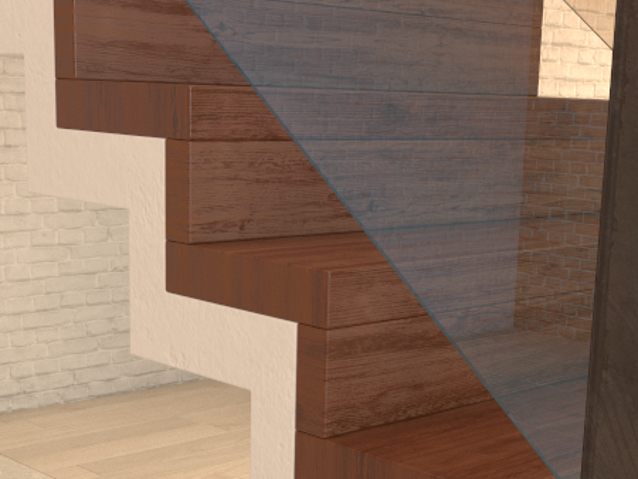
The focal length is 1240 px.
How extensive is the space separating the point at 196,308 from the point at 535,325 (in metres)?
0.49

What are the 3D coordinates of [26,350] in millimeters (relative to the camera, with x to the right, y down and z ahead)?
(-1314, 508, 5659)

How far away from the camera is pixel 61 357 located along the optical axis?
578cm

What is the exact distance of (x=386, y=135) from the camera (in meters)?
1.34

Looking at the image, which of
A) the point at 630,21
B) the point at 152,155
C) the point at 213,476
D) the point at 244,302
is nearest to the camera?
the point at 630,21

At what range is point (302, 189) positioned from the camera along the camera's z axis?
1.65 metres

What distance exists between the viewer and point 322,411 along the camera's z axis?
1.37 meters

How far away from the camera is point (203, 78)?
1832mm

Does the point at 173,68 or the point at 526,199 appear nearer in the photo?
the point at 526,199

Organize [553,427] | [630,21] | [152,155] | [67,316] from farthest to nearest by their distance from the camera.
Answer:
[67,316] > [152,155] > [553,427] > [630,21]

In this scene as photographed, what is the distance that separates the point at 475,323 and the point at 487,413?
278 mm

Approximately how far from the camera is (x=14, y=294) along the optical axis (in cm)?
560

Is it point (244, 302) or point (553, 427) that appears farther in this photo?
point (244, 302)

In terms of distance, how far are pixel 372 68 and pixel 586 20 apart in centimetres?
28

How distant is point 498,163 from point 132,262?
0.59 m

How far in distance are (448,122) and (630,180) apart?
10.0 inches

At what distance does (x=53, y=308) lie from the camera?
5733mm

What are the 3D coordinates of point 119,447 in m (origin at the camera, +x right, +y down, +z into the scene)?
(-0.82, 0.86, 5.13)

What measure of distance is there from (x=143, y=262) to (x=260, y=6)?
0.36 m

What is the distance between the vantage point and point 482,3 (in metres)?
1.23

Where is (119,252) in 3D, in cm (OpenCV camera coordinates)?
(-93, 7, 594)

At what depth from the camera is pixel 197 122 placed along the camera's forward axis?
1.52 m
